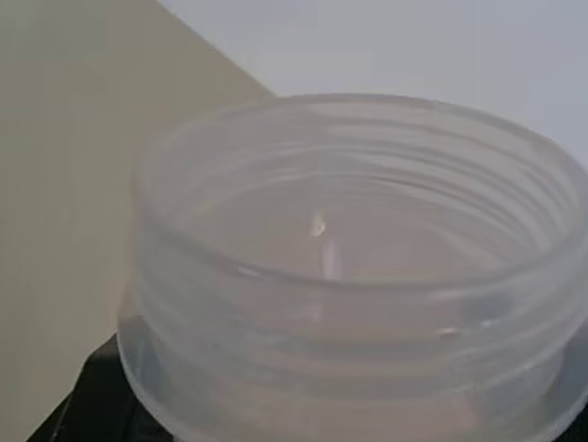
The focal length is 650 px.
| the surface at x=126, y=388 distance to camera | 6.6 cm |
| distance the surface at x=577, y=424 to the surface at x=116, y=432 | 4.8 cm |
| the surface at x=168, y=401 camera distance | 6.6 cm |
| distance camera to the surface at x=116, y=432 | 6.1 cm |
